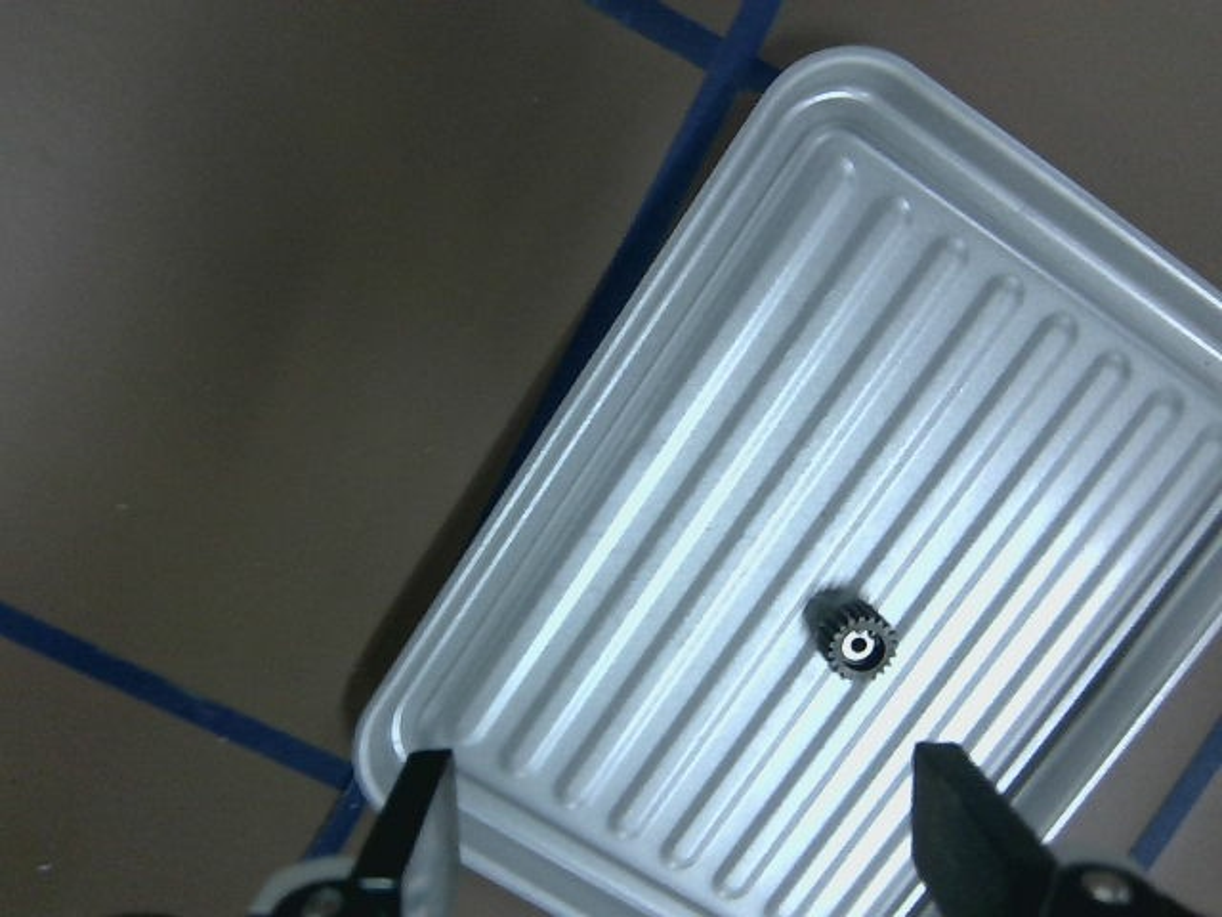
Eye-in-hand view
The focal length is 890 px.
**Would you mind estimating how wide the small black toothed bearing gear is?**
Around 2.0 centimeters across.

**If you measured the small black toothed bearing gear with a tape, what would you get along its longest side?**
I'd guess 2.8 centimeters.

